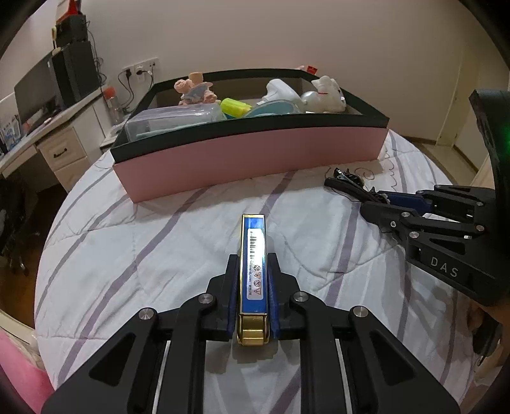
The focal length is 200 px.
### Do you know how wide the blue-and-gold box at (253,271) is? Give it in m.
Best guess: 0.015 metres.

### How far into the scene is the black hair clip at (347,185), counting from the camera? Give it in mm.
I'd estimate 161 millimetres.

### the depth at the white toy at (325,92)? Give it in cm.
Close to 20.6 centimetres.

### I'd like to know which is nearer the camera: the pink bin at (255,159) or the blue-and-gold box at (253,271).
Looks like the blue-and-gold box.

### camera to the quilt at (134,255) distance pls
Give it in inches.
Roughly 4.9 inches from the viewpoint.

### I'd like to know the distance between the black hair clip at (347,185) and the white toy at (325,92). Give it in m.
Best guess: 0.135 metres.

